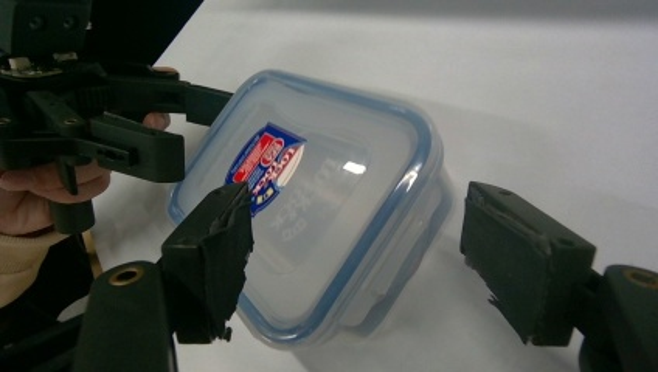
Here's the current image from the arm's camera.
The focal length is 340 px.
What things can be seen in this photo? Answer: A clear plastic container with a lid and a label, black gripper parts, a person's hand and a white surface are in view.
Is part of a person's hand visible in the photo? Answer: Yes, part of a hand can be seen at the left side.
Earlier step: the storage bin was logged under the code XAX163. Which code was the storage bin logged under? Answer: XAX163
Compute the depth of pixel (649, 138) in camera coordinates. Answer in metres. Answer: 0.117
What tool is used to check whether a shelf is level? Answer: A spirit level
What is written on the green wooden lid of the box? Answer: The lid isn't green wood; it is clear plastic with a blue edge.
